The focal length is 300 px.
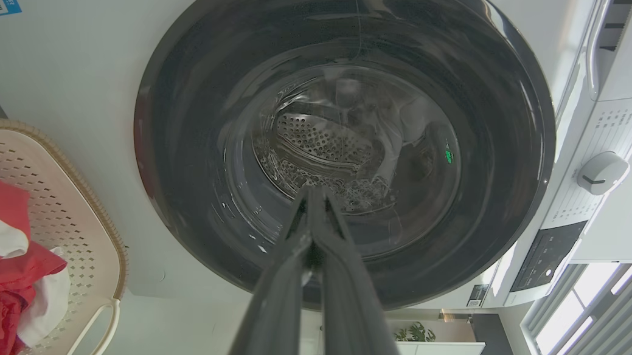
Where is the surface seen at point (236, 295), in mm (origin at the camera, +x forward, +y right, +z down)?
(558, -151, 225)

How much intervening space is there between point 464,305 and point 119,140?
2.015 ft

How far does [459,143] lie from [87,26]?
0.425 m

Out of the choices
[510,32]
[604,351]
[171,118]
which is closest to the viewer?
[510,32]

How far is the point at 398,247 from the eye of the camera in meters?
0.443

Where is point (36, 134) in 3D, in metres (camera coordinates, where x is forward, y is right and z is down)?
(0.331, -0.326, -0.051)

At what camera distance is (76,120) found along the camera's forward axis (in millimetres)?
373

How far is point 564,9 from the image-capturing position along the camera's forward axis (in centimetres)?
27.8

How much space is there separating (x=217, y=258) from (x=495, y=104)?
1.360 feet

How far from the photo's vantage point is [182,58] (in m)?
0.299

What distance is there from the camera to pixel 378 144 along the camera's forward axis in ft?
1.274

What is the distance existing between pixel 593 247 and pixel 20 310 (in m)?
0.867

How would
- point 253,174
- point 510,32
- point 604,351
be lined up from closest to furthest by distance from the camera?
point 510,32 < point 253,174 < point 604,351

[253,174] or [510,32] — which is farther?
[253,174]

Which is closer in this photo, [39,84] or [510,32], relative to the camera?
[510,32]

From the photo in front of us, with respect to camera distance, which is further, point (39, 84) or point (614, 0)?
point (39, 84)

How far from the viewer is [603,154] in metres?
0.366

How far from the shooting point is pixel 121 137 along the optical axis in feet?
1.250

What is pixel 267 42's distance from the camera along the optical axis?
29.7 cm

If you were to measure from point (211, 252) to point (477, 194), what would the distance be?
37.1 centimetres

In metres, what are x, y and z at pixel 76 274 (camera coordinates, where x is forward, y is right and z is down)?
(0.423, -0.358, 0.145)

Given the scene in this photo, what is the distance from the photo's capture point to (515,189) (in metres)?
0.326

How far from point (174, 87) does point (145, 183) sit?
131 mm
